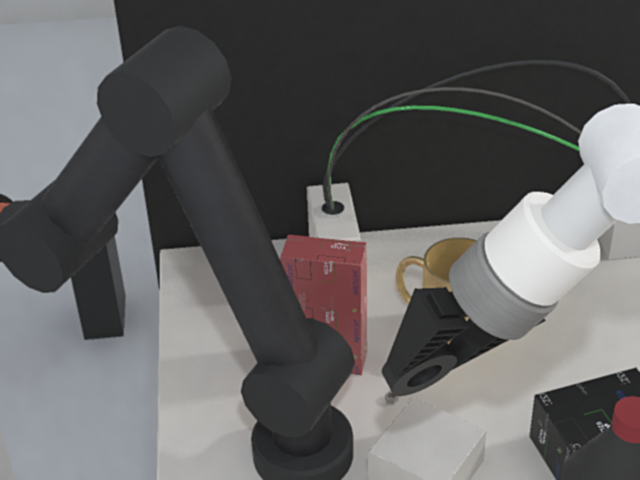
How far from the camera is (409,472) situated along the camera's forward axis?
1115 millimetres

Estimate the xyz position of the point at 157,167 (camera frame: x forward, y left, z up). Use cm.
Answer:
(139.9, 19.8, 8.8)

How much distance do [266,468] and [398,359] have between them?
1.004 ft

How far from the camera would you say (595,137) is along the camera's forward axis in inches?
31.22

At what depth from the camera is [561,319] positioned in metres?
1.345

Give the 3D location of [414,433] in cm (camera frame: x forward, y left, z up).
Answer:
(115.2, -9.5, -19.4)

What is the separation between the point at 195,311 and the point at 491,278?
60.8 cm

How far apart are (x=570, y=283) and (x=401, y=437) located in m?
0.373

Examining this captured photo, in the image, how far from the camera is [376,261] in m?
1.438

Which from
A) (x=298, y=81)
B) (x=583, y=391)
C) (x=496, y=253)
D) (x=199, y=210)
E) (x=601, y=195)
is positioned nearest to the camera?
(x=601, y=195)

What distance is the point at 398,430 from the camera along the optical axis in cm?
115.6

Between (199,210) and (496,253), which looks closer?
(496,253)

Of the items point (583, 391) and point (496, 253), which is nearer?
point (496, 253)

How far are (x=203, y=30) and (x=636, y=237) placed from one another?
0.580m

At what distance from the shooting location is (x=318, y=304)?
1.228m

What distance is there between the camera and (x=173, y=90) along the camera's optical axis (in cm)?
93.7

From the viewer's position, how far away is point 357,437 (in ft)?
3.982

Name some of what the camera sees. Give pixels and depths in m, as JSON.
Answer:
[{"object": "box", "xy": [331, 286], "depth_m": 1.208}]
